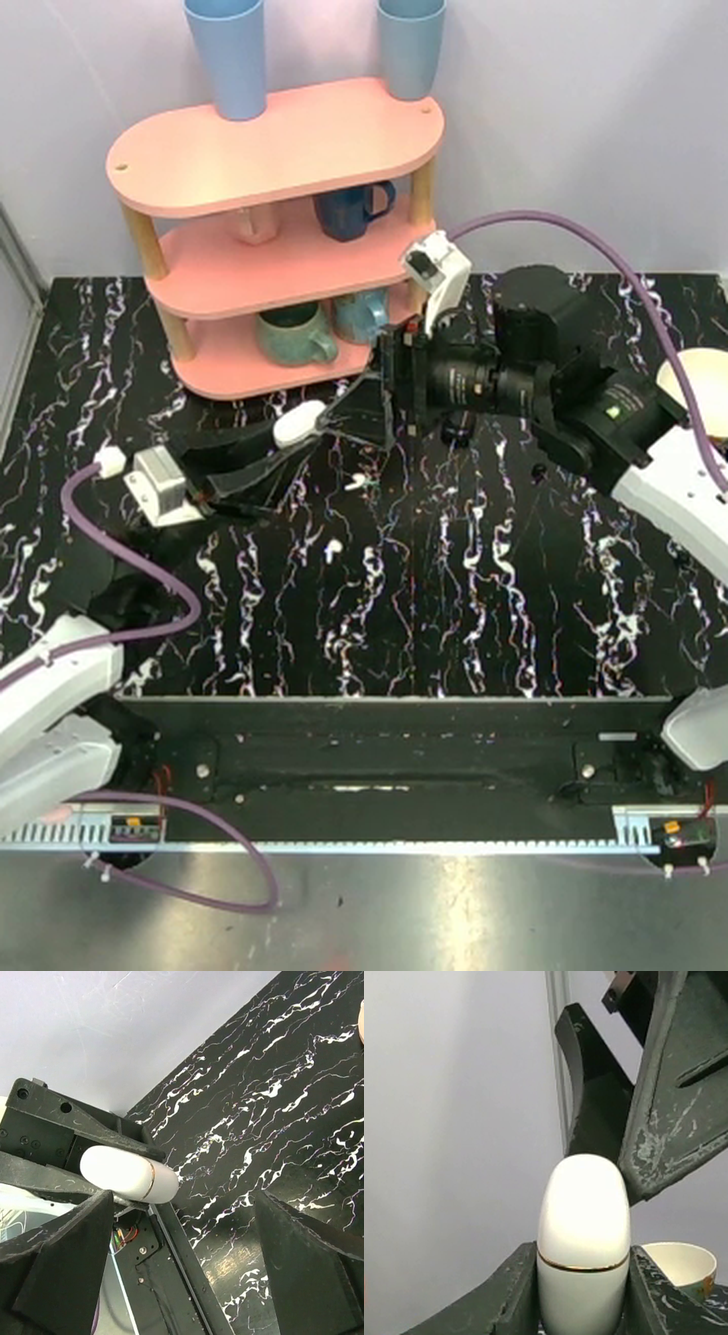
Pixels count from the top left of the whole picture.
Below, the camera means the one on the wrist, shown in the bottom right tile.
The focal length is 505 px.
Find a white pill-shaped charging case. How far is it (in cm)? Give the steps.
Location: (585, 1241)
Opposite edges: (537, 1251), (629, 1251)
Size in pixels = 629 - 537 = 92 px
Physical size ~ 2.1 cm
Distance from the camera = focal length * physical size / size in pixels = 505 * 2.1 / 92 = 11.5 cm
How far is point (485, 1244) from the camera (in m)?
0.877
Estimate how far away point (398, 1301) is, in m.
0.744
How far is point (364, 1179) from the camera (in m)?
0.675
